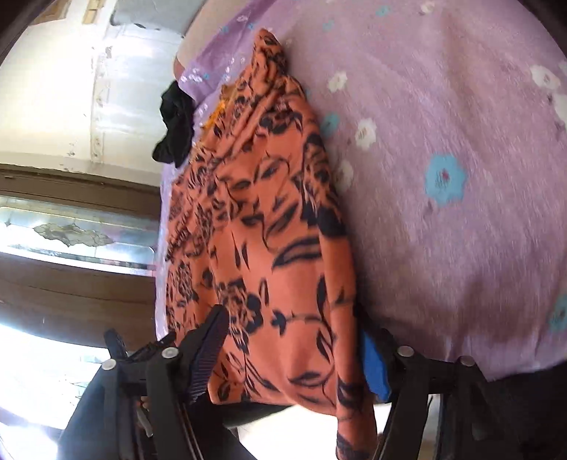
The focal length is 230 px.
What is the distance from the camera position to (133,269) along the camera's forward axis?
105.7 cm

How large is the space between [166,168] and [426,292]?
1.11m

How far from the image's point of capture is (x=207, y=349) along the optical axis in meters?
0.08

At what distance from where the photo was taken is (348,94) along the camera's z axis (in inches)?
5.81

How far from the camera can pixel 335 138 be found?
15.6 centimetres

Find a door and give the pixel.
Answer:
(71, 245)

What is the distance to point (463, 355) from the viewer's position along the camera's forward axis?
0.222 feet

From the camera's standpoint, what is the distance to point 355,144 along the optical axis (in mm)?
140

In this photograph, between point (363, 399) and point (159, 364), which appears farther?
point (363, 399)

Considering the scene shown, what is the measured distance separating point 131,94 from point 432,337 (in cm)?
225.0

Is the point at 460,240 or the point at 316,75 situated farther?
the point at 316,75

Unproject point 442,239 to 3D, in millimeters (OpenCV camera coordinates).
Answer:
(77, 3, 90)

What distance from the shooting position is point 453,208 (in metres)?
0.09

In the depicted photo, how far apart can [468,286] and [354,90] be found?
5.95 inches

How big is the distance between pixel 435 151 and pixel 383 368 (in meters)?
0.11

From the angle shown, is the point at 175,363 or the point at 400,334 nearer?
the point at 175,363

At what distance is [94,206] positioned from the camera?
39.79 inches

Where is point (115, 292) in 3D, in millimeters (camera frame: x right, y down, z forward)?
(-894, 310, 921)
